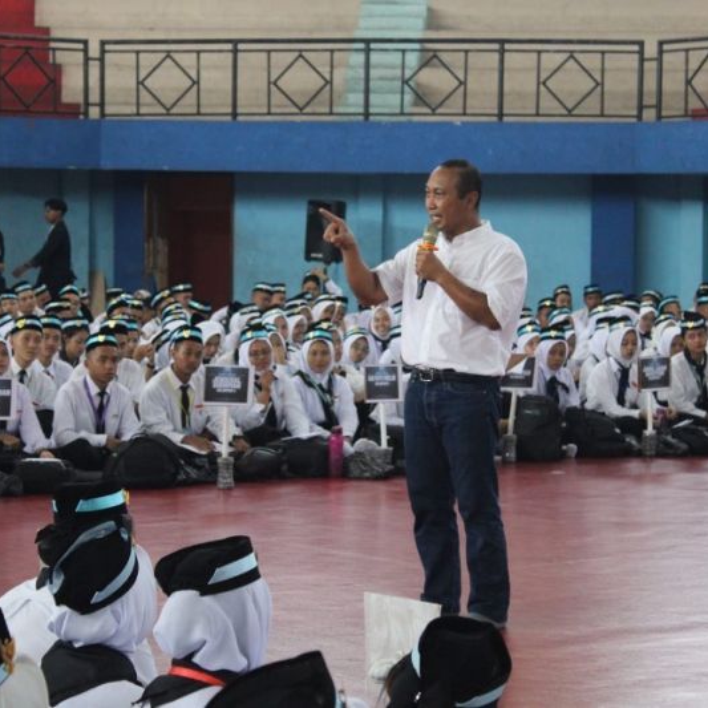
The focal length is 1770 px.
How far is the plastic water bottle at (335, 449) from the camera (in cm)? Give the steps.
Edges: (335, 427), (336, 478)
Actual size ≈ 36.3 cm
Apparent size = √((336 − 335)² + (478 − 427)²) = 51 px
Distance from the camera = focal length × actual size / apparent size = 1770 × 36.3 / 51 = 1259.8 cm
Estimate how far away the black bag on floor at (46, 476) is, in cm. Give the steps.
Edges: (15, 474), (71, 474)
Actual size ≈ 36.5 cm
Apparent size = 71 − 15 = 56 px
Distance from the camera = focal length × actual size / apparent size = 1770 × 36.5 / 56 = 1153.7 cm
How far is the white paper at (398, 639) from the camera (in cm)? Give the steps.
Edges: (380, 593), (380, 681)
Actual size ≈ 27.4 cm
Apparent size = 681 − 593 = 88 px
Distance from the camera = focal length × actual size / apparent size = 1770 × 27.4 / 88 = 551.1 cm
